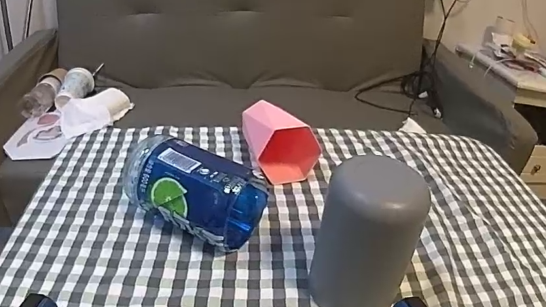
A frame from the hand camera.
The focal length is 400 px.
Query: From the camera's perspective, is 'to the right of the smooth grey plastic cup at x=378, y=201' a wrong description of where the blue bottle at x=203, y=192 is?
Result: yes
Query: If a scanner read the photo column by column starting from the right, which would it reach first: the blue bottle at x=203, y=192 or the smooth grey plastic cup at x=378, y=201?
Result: the smooth grey plastic cup
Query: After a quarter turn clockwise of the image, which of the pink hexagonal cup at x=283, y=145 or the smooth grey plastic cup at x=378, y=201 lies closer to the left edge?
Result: the smooth grey plastic cup
